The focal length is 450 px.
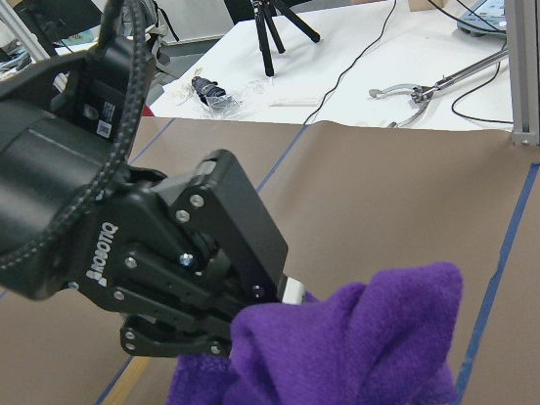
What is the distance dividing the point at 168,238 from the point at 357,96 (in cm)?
93.5

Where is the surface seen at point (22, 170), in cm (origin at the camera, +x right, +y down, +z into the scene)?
(-10.0, -1.3, 18.4)

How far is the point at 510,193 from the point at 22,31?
120.6cm

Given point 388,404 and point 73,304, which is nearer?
point 388,404

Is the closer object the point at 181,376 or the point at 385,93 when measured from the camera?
the point at 181,376

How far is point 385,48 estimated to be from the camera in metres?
1.16

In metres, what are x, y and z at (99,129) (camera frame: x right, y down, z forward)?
(-0.094, -0.040, 0.250)

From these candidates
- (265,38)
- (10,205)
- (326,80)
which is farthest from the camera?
(265,38)

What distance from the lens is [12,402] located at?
665mm

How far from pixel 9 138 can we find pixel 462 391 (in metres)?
0.43

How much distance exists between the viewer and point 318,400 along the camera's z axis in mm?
138

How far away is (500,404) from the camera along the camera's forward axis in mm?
408

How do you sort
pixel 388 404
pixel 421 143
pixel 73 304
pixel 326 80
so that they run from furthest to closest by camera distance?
pixel 326 80, pixel 73 304, pixel 421 143, pixel 388 404

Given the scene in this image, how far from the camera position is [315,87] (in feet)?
3.81

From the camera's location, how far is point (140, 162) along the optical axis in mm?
1028

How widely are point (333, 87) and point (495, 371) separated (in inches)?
32.67

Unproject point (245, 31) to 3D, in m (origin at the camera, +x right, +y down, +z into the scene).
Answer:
(-0.091, -0.626, 1.650)

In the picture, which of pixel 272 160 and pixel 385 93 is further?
pixel 385 93

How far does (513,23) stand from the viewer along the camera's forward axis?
1.611 feet

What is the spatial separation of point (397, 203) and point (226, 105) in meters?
0.72

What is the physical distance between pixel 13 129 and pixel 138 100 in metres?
0.05

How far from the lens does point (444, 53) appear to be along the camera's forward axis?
3.400 feet

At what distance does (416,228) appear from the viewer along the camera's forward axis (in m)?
0.58
